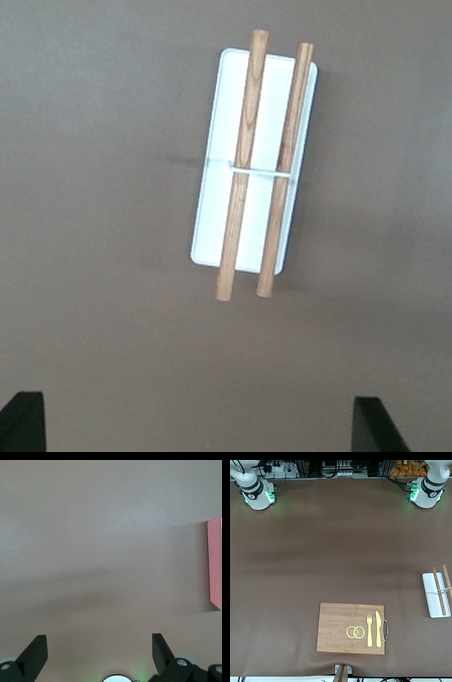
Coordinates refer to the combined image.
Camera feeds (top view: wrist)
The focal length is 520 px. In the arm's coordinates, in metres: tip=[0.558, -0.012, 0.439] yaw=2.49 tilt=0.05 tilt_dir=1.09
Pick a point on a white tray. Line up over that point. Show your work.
White tray: at (208, 216)
Where the gripper would land: (220, 233)
Error right in the picture ~ -0.012 m
Error up in the picture ~ 0.019 m
Picture right, in the arm's axes = (cos(yaw), sin(yaw)) = (cos(2.49), sin(2.49)) = (-0.795, 0.606)
Picture up, in the arm's axes = (-sin(yaw), cos(yaw)) = (-0.606, -0.795)
Move = error right * picture right + error up * picture up = -0.012 * (-0.795, 0.606) + 0.019 * (-0.606, -0.795) = (-0.002, -0.022) m
New position = tip + move = (0.558, -0.012) + (-0.002, -0.022) = (0.556, -0.034) m
Distance to move = sqrt((-0.002)**2 + (-0.022)**2) = 0.022 m
Lined up already (within 0.02 m)? 0.022 >= 0.02, so no
